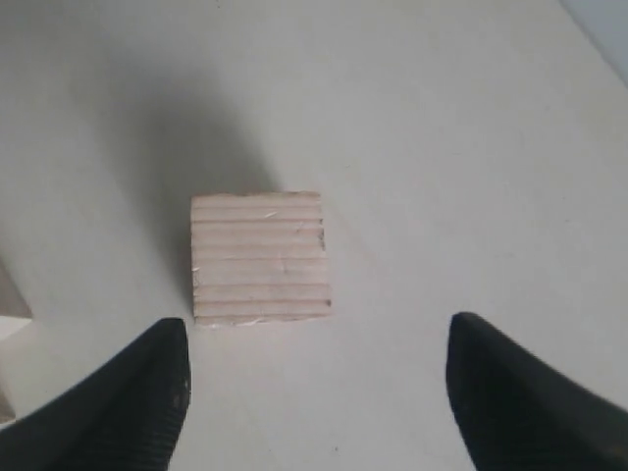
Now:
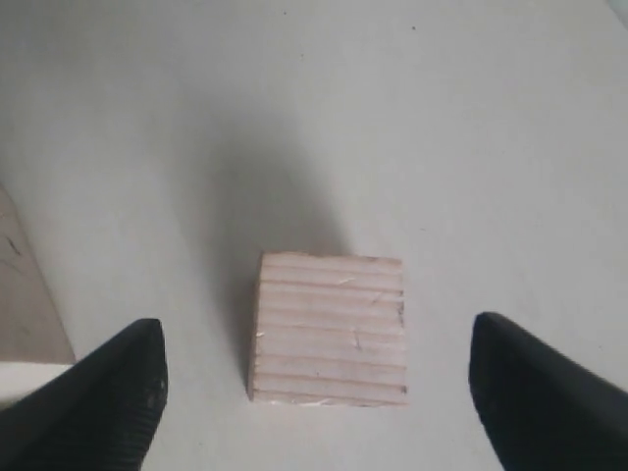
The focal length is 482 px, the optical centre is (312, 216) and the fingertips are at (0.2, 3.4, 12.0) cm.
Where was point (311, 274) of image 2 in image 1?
[238, 212]
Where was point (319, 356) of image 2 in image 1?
[251, 283]
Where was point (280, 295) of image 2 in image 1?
[210, 233]
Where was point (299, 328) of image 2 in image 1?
[231, 260]
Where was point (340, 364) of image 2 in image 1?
[271, 287]
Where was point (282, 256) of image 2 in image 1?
[209, 198]
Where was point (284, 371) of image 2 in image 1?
[220, 298]
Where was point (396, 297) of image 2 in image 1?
[316, 225]
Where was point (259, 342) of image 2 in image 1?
[196, 276]
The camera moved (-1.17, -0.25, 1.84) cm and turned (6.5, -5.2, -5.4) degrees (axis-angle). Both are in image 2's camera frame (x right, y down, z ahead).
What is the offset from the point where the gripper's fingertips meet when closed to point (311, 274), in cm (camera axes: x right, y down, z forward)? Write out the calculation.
Match in image 1: (238, 212)
Lens distortion: small
Corrected for the turn = (238, 212) rotated by (-6.5, 5.2, 5.4) degrees = (280, 262)
Shift in x = 280 - 311 = -31 px
Pixels from centre = 280 - 312 = -32 px
Depth = (focal length * move right - pixels from centre * move ahead) / shift = (482 * (-1.17) - (-32) * 1.84) / (-31) = (-563.94 - (-58.88)) / (-31) = -505.06 / (-31) = 16.3 cm
Right of the camera = (x - centre x) * depth / focal length = (311 - 312) * 16.3 / 482 = 0.0 cm
Down from the camera = (y - centre y) * depth / focal length = (274 - 216) * 16.3 / 482 = 2.0 cm
From the fingertips = (right, down, depth) - fingertips = (0.0, 2.0, 16.3) - (0.2, 3.4, 12.0) = (-0.2, -1.4, 4.3) cm
Is that point where the fingertips would close? no
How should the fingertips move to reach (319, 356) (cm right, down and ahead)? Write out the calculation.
Match in image 1: (251, 283)
Lens distortion: small
Corrected for the turn = (251, 283) rotated by (-6.5, 5.2, 5.4) degrees = (285, 335)
Shift in x = 285 - 319 = -34 px
Pixels from centre = 285 - 312 = -27 px
Depth = (focal length * move right - pixels from centre * move ahead) / shift = (482 * (-1.17) - (-27) * 1.84) / (-34) = (-563.94 - (-49.68)) / (-34) = -514.26 / (-34) = 15.1 cm
Right of the camera = (x - centre x) * depth / focal length = (319 - 312) * 15.1 / 482 = 0.2 cm
Down from the camera = (y - centre y) * depth / focal length = (356 - 216) * 15.1 / 482 = 4.4 cm
From the fingertips = (right, down, depth) - fingertips = (0.2, 4.4, 15.1) - (0.2, 3.4, 12.0) = (0.0, 1.0, 3.1) cm
Is that point where the fingertips would close? no
